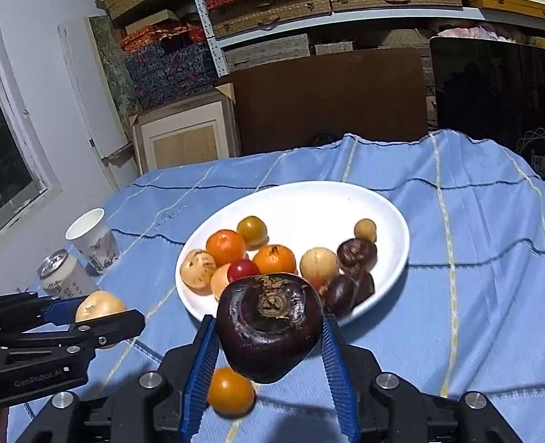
Q1. Say the depth of the point at (x=88, y=55). Give it in cm.
A1. 124

Q2. how far away is the point at (x=529, y=262) from the camera in this shot
Give it in cm.
A2. 23

Q3. Less than 200 cm between the lens and the point at (x=27, y=199)? Write 1 for yes and 0 for no.
A3. 1

Q4. The point at (x=89, y=182) is further than the point at (x=53, y=83) by how much in cm?
A4. 28

Q5. The point at (x=115, y=115) — depth in cm?
A5. 148

